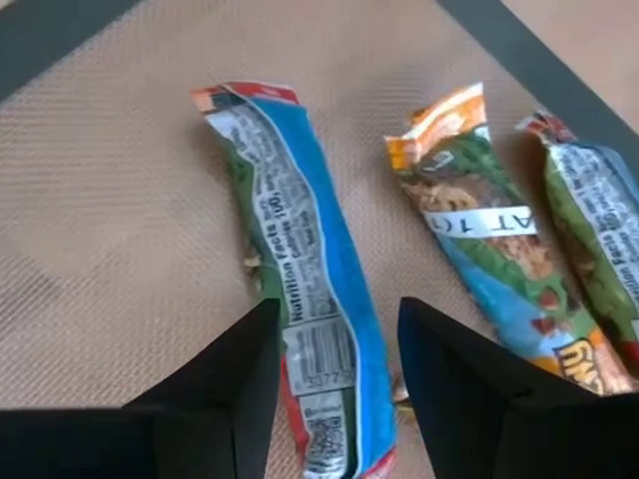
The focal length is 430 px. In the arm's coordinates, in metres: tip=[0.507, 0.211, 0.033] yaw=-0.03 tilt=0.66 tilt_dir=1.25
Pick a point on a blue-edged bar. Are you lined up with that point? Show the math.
Blue-edged bar: pixel (298, 293)
Where the gripper would land if lowered straight down: (335, 315)
Offset right in the picture ≈ -0.008 m
Offset up in the picture ≈ 0.008 m
Picture right, in the arm's axes = (cos(yaw), sin(yaw)) = (cos(-0.03), sin(-0.03)) = (1.000, -0.030)
Picture up, in the arm's axes = (-sin(yaw), cos(yaw)) = (0.030, 1.000)
Move = offset right × picture right + offset up × picture up = -0.008 × (1.000, -0.030) + 0.008 × (0.030, 1.000) = (-0.008, 0.008) m
Target = tip + move = (0.507, 0.211) + (-0.008, 0.008) = (0.499, 0.219) m
Length of the move = √((-0.008)² + 0.008²) = 0.011 m
Lined up (within 0.02 m)? 0.011 < 0.02, so yes
